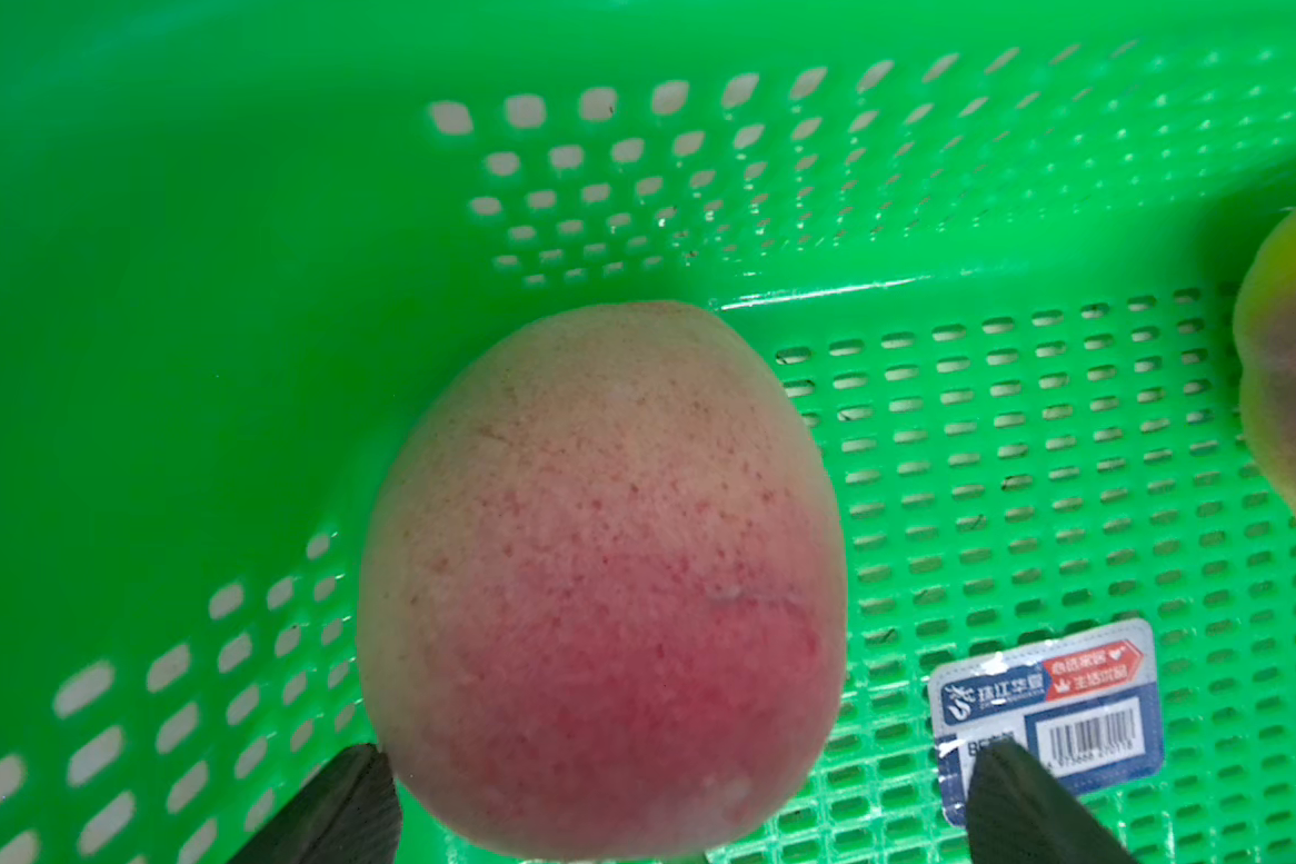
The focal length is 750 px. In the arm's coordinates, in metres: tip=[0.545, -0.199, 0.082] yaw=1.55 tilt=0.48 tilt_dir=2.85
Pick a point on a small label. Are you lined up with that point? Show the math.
Small label: at (1067, 694)
Going straight down, the gripper lands at: (670, 795)
Error right in the picture ≈ 0.097 m
Error up in the picture ≈ -0.017 m, ignoring height (the point only appears above the landing spot because of the viewpoint)
Picture right, in the arm's axes = (cos(yaw), sin(yaw)) = (cos(1.55), sin(1.55)) = (0.021, 1.000)
Picture up, in the arm's axes = (-sin(yaw), cos(yaw)) = (-1.000, 0.021)
Move = error right × picture right + error up × picture up = 0.097 × (0.021, 1.000) + (-0.017) × (-1.000, 0.021) = (0.019, 0.097) m
Goal = tip + move = (0.545, -0.199) + (0.019, 0.097) = (0.564, -0.102) m
Length of the move = √(0.019² + 0.097²) = 0.099 m
Lined up (within 0.02 m)? 0.099 ≥ 0.02, so no
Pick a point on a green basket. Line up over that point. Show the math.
Green basket: at (911, 73)
Going straight down, the gripper lands at: (670, 795)
Error right in the picture ≈ 0.022 m
Error up in the picture ≈ 0.079 m
Picture right, in the arm's axes = (cos(yaw), sin(yaw)) = (cos(1.55), sin(1.55)) = (0.021, 1.000)
Picture up, in the arm's axes = (-sin(yaw), cos(yaw)) = (-1.000, 0.021)
Move = error right × picture right + error up × picture up = 0.022 × (0.021, 1.000) + 0.079 × (-1.000, 0.021) = (-0.079, 0.024) m
Goal = tip + move = (0.545, -0.199) + (-0.079, 0.024) = (0.466, -0.175) m
Length of the move = √((-0.079)² + 0.024²) = 0.083 m
Already lined up (within 0.02 m)? 0.083 ≥ 0.02, so no
